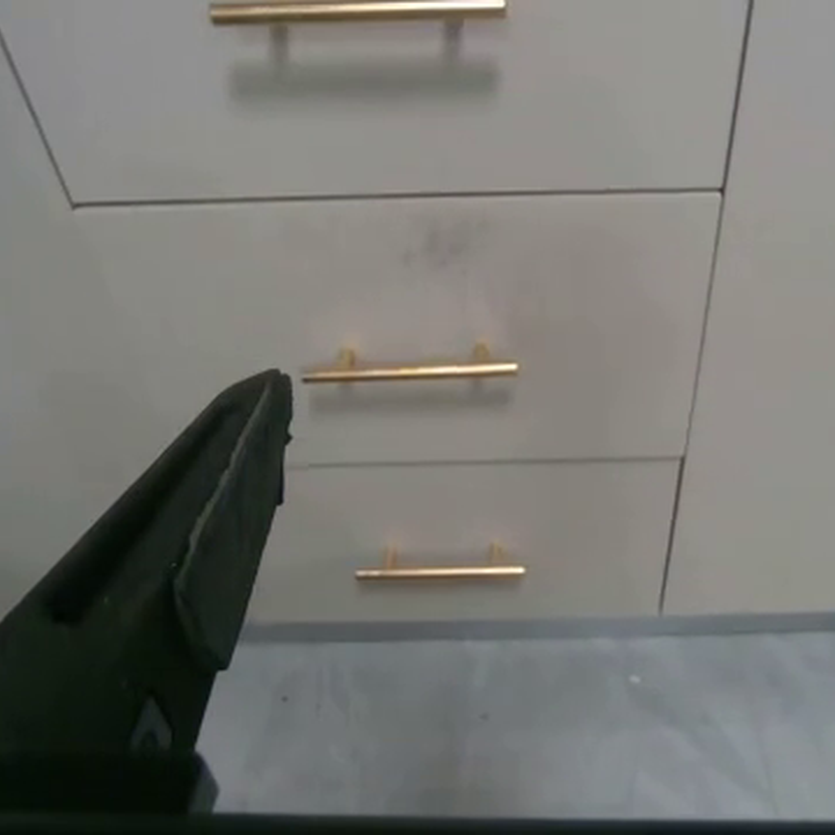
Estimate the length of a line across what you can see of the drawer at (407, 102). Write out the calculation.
Actual span ~ 39.0 cm
Edges: (33, 102), (734, 102)
Apparent span = 734 - 33 = 701 px
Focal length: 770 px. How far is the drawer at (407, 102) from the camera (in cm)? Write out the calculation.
Depth = focal length * actual span / apparent span = 770 * 39.0 / 701 = 42.8 cm
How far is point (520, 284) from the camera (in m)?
0.501
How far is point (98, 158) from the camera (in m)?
0.445
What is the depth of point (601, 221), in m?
0.471
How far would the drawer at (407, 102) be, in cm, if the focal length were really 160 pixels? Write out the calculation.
Depth = focal length * actual span / apparent span = 160 * 39.0 / 701 = 8.9 cm
